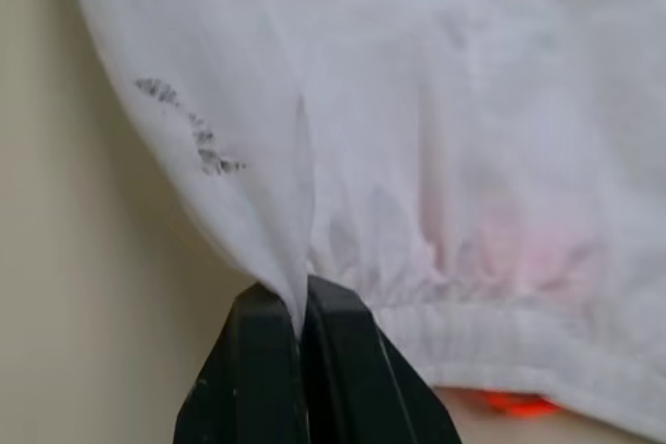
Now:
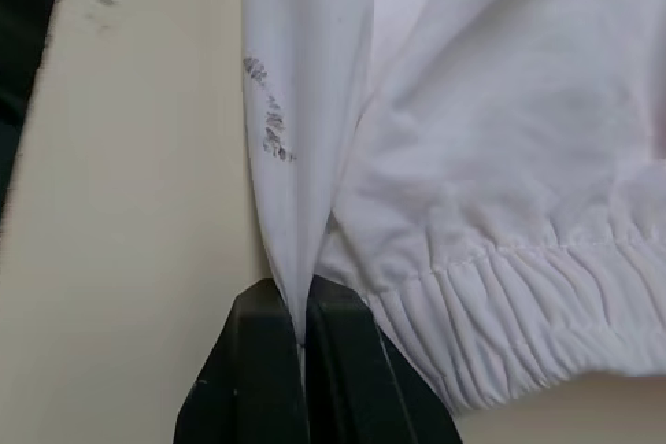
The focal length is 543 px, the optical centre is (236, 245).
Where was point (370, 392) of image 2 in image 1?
on the gripper
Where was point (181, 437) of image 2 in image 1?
on the gripper
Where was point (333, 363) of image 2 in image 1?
on the gripper
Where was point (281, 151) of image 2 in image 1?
moved
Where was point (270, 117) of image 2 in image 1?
moved
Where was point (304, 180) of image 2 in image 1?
moved
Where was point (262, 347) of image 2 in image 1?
on the gripper
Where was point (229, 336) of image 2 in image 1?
on the gripper
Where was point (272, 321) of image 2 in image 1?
on the gripper
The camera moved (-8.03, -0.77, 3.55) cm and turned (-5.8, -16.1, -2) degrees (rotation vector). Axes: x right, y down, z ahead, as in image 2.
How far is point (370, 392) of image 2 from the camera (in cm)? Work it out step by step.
Same point in image 1: it moves with the camera, so can't triangulate
Estimated depth ≈ 6.3 cm
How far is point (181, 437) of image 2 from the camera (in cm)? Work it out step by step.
Same point in image 1: it moves with the camera, so can't triangulate
Estimated depth ≈ 6.2 cm
